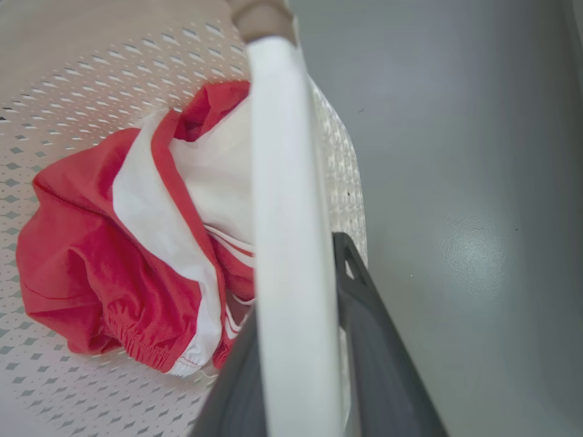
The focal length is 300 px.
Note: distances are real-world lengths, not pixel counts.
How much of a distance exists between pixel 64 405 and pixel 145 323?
89mm

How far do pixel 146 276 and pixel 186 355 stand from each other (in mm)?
55

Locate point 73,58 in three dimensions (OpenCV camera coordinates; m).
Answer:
(-0.099, -0.073, 0.133)

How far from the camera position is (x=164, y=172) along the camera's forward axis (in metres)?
0.157

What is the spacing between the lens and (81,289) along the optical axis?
0.187 meters

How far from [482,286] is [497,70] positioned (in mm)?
138

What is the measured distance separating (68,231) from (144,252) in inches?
1.87

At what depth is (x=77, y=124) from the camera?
0.185 m

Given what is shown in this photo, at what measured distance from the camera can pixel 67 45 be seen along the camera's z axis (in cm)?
12.6

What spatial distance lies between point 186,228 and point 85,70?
9.1 cm

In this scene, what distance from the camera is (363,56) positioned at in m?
0.196

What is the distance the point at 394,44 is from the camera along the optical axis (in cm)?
19.0

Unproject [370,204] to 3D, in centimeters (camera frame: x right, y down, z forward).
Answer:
(5.6, -1.0, 20.7)

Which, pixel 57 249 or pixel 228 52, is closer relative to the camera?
pixel 228 52

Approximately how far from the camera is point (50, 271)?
0.588 feet

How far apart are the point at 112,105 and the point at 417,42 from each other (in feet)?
0.634

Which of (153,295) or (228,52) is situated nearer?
(228,52)

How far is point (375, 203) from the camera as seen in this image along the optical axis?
0.205 meters

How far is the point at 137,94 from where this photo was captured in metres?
0.165

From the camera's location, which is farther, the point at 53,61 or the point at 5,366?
the point at 5,366

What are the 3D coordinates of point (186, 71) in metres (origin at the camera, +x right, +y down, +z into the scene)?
(-0.052, -0.073, 0.146)
